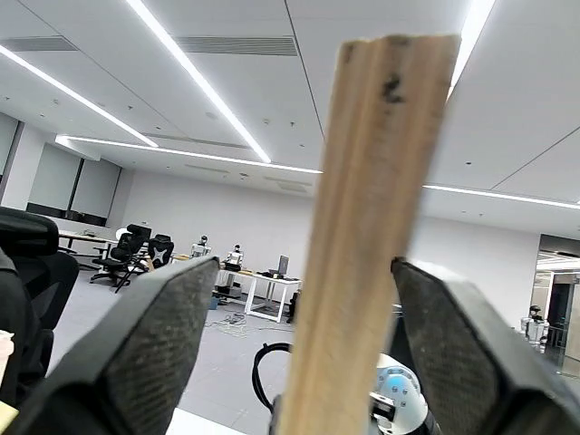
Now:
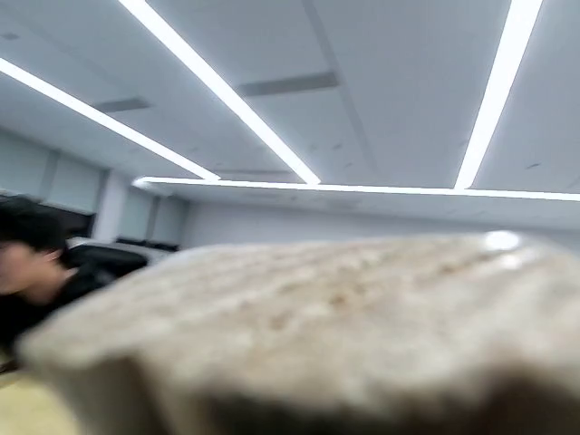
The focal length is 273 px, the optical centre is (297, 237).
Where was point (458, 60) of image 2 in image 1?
hidden
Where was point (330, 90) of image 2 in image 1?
[285, 59]
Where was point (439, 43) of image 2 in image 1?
[396, 26]
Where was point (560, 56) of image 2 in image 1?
[503, 57]
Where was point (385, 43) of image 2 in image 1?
[344, 16]
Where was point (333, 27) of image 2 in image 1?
out of view
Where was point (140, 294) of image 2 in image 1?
moved
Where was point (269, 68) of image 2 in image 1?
[219, 22]
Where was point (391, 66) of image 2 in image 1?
hidden
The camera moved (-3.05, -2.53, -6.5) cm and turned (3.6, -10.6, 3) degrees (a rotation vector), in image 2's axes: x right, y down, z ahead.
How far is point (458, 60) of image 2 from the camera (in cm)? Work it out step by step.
In image 1: hidden, so can't triangulate
Estimated depth ≈ 161.6 cm
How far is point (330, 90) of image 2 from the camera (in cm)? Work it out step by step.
In image 1: (285, 59)
Lens distortion: small
With the camera's turn undone = (285, 59) rotated by (-3.6, 10.6, -3) degrees = (327, 81)
Shift in y = 81 - 90 = -9 px, too small to triangulate
Estimated depth ≈ 202.0 cm
